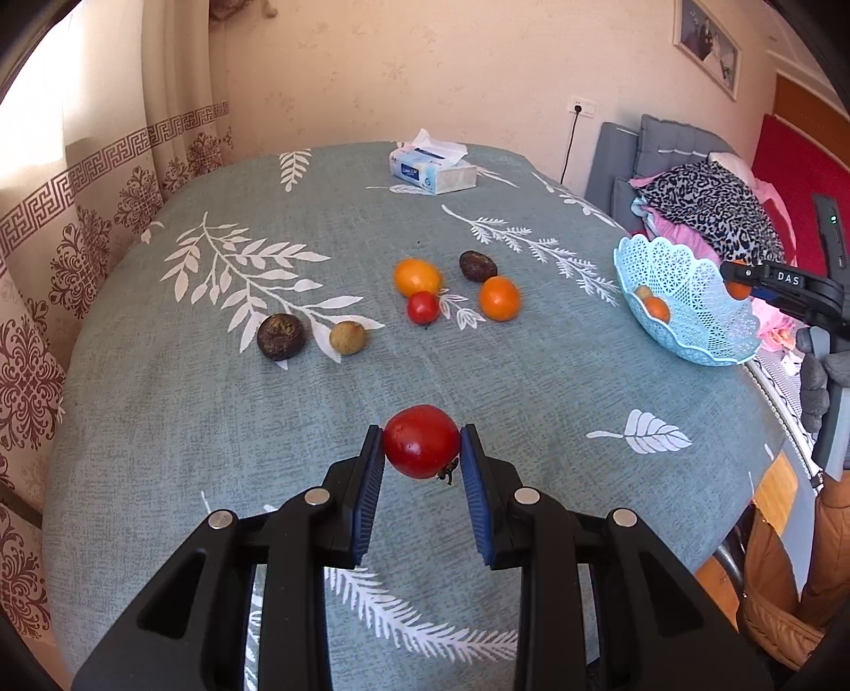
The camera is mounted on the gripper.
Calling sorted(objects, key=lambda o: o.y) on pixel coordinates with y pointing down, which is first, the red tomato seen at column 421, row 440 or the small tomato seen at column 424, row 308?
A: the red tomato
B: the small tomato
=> B
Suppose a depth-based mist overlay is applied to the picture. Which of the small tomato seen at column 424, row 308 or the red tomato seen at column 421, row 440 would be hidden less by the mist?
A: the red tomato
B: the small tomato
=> A
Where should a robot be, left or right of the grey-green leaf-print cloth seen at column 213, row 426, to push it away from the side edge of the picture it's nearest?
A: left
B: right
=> A
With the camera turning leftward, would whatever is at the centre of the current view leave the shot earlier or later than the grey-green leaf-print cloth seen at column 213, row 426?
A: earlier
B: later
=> A
